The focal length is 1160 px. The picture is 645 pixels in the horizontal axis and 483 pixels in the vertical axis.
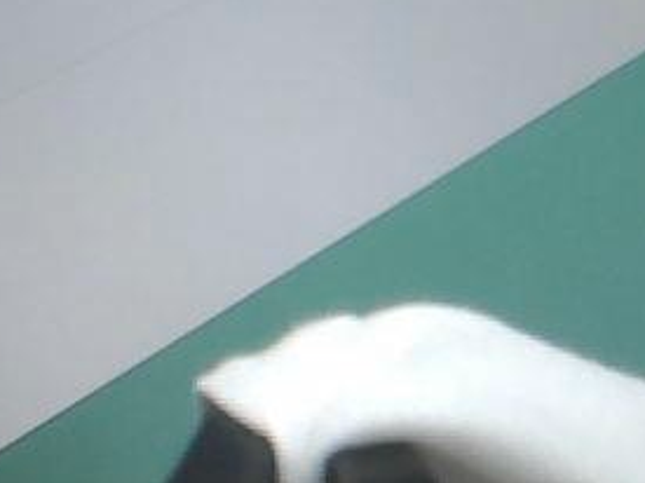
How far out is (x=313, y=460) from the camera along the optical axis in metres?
0.102

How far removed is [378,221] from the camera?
843mm

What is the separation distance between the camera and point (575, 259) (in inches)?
30.84

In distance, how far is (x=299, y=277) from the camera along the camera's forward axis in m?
0.814

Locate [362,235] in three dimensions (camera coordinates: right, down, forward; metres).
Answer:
(0.029, -0.004, 0.836)

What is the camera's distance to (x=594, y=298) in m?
0.755

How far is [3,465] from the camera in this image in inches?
28.95

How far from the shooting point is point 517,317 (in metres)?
0.754

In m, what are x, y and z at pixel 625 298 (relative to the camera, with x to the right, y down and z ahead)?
(0.192, 0.036, 0.751)

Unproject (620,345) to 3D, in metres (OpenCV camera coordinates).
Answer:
(0.182, 0.063, 0.725)

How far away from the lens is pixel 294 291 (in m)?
0.805

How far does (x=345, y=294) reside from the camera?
0.795m
